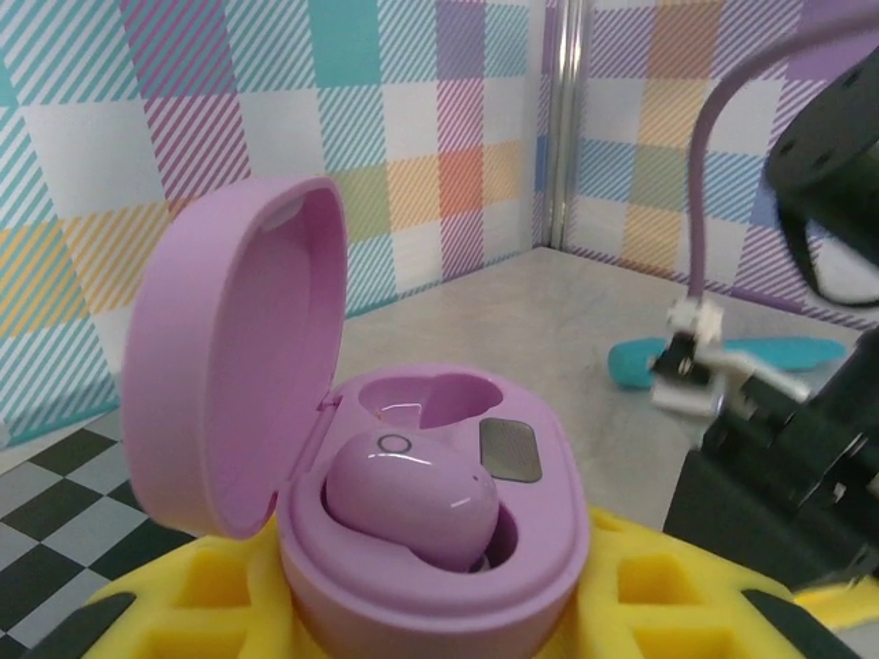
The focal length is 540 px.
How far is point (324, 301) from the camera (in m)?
0.098
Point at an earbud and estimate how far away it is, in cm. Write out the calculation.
Pixel: (401, 488)
Endpoints: (334, 458), (493, 529)
Size in pixels = sqrt((493 - 334)^2 + (529 - 458)^2) = 174 px
Physical size ≈ 2.0 cm
Depth = focal length * physical size / size in pixels = 540 * 2.0 / 174 = 6.2 cm
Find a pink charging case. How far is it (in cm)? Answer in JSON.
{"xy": [236, 419], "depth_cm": 7.4}
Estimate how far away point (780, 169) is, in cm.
19.2
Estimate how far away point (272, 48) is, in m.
0.524
